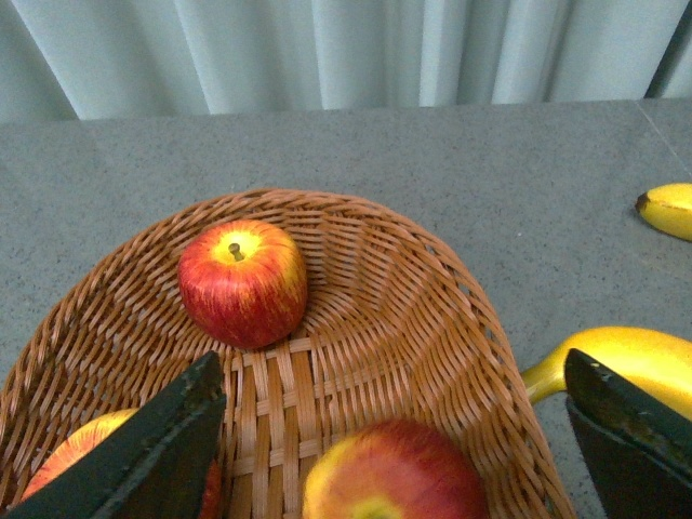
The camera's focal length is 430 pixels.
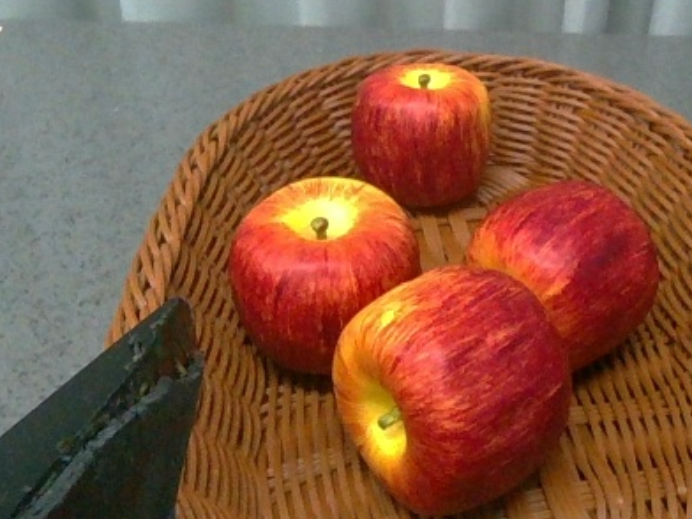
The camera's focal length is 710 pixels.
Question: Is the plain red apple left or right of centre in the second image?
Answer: right

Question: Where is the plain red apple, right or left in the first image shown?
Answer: left

